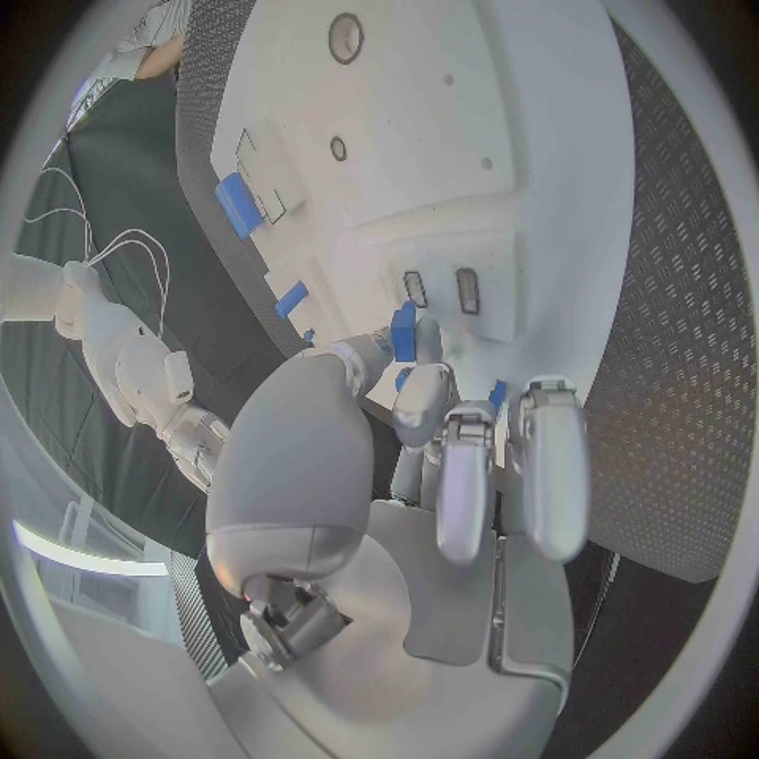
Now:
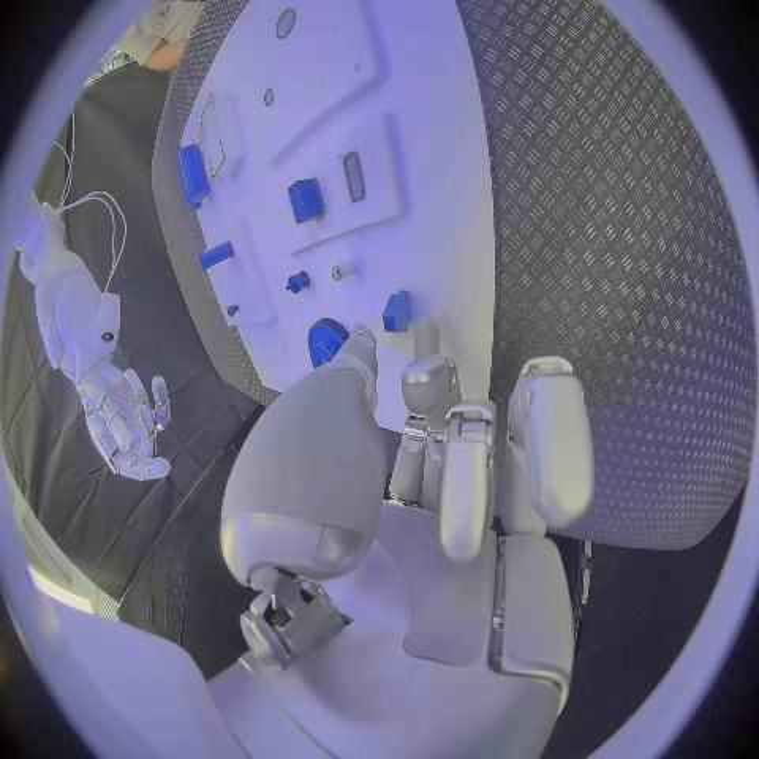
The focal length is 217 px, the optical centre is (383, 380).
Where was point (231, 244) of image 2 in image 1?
[304, 285]
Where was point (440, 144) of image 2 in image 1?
[567, 291]
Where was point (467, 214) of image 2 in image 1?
[574, 355]
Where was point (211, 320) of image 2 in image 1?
[275, 319]
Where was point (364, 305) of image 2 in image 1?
[460, 374]
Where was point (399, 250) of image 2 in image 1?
[503, 354]
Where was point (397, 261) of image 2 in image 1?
[500, 361]
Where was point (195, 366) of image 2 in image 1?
[254, 341]
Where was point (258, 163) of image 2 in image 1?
[330, 217]
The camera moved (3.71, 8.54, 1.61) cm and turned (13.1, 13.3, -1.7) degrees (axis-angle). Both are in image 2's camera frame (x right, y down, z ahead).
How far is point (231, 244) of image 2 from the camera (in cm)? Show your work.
In image 1: (304, 285)
Lens distortion: too large to triangulate
Depth by eye: about 19.0 cm
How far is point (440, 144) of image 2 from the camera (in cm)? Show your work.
In image 1: (567, 291)
Lens distortion: too large to triangulate
Depth by eye: about 8.3 cm
